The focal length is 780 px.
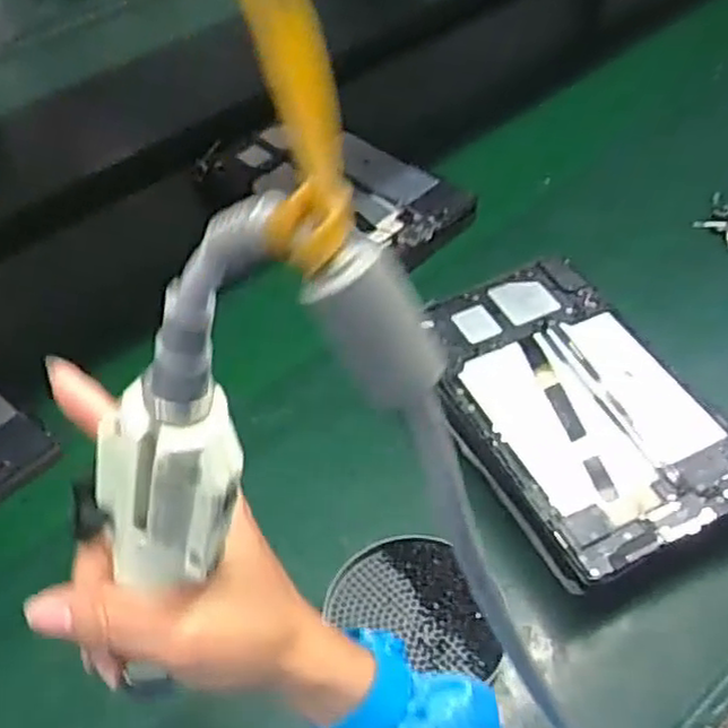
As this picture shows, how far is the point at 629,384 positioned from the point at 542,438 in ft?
0.232

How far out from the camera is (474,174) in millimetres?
761

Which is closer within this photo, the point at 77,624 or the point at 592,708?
the point at 77,624

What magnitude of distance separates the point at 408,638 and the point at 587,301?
10.88 inches

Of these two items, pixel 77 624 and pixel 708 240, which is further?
pixel 708 240

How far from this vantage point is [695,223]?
716 mm

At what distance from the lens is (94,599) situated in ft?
0.881

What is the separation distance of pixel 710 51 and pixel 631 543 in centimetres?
62.8

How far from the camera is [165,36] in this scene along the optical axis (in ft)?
3.268

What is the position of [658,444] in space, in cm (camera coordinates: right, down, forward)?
(18.9, 5.3, 50.0)

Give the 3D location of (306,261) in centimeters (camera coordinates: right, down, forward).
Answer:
(-1.2, -2.1, 16.7)

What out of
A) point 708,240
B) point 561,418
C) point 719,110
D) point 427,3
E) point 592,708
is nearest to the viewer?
point 592,708

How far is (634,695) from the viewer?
441 mm

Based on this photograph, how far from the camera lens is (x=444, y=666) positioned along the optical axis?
17.93 inches

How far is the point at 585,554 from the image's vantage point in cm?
44.9

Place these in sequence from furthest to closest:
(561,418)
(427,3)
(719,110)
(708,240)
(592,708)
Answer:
1. (427,3)
2. (719,110)
3. (708,240)
4. (561,418)
5. (592,708)

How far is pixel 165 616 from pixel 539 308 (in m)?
0.393

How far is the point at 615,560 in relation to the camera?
0.447m

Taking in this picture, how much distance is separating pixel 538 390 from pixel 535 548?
108 millimetres

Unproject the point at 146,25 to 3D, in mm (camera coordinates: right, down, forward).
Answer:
(-273, -420, 1013)

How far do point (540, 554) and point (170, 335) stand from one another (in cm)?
36.4

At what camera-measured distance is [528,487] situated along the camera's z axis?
483 mm
